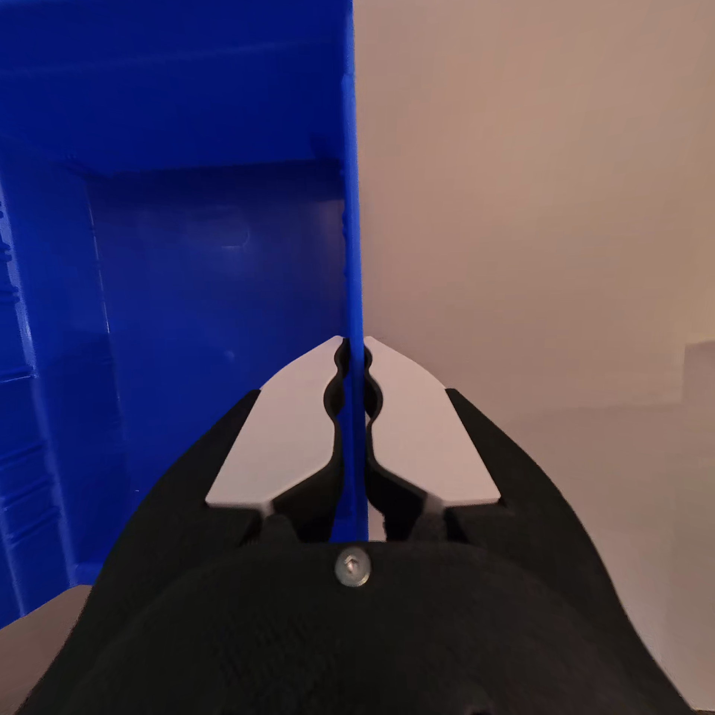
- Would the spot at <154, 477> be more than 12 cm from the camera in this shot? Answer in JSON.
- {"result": true}
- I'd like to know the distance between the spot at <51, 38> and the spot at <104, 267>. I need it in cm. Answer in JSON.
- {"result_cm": 13.1}
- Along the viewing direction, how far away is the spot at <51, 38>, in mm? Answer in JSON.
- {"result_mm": 119}
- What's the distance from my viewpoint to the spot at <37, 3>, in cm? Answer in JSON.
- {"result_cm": 10.8}
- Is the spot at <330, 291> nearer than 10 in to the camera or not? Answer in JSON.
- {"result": true}
